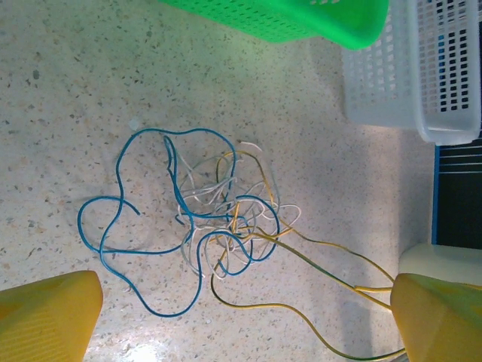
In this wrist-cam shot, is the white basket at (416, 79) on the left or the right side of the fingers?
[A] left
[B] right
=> B
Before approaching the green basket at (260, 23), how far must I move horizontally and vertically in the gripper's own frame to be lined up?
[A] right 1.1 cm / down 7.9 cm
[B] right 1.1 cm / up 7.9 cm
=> B
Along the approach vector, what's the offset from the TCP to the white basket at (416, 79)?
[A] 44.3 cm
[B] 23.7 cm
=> B
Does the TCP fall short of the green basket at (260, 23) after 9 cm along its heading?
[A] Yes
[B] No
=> A
